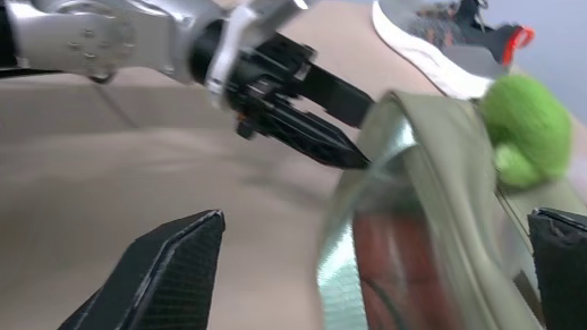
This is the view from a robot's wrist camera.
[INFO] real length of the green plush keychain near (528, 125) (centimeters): 6.2
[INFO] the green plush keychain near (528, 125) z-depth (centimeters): 23.7
